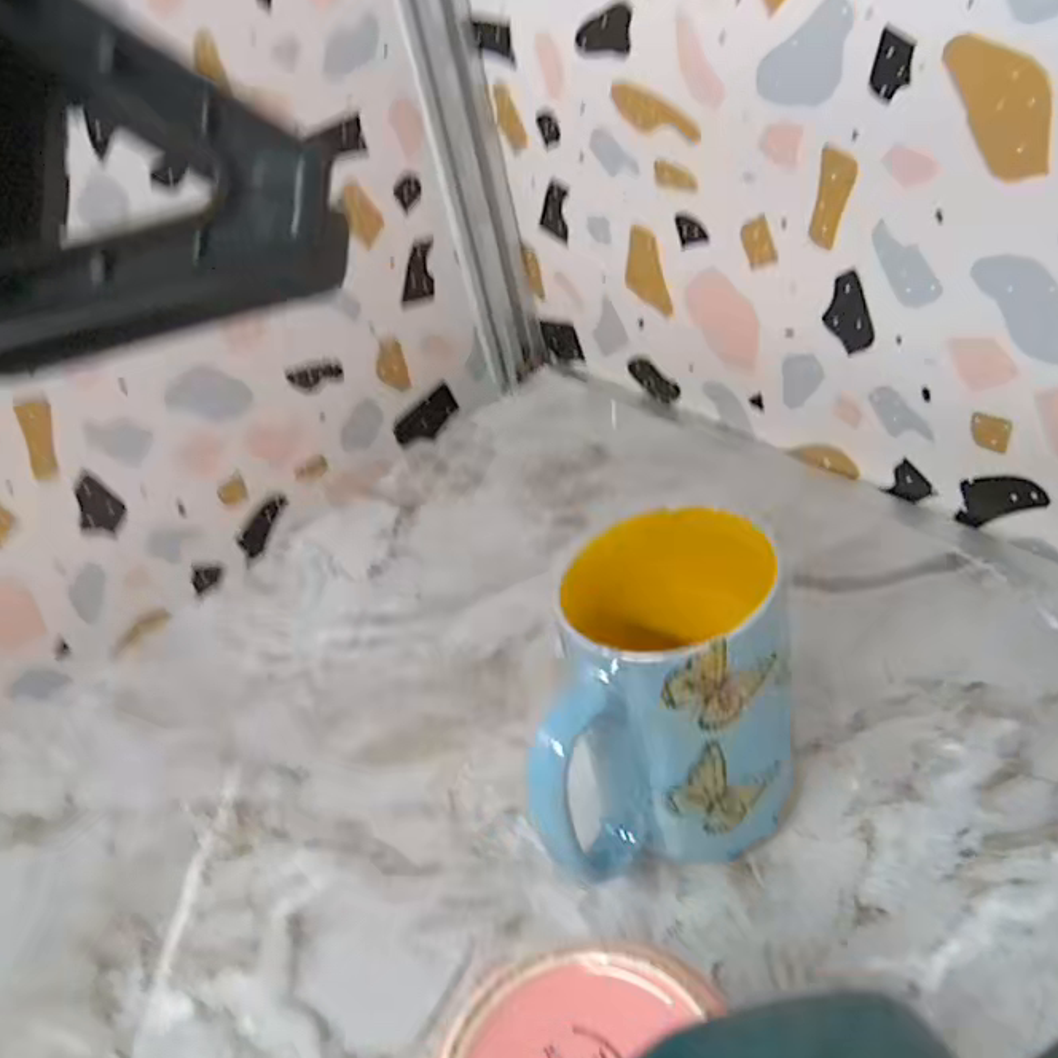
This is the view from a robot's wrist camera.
- To grasp the mug at <668, 593>, what opening width is needed?
- 8.7 cm
- depth from camera for the mug at <668, 593>
- 45.2 cm
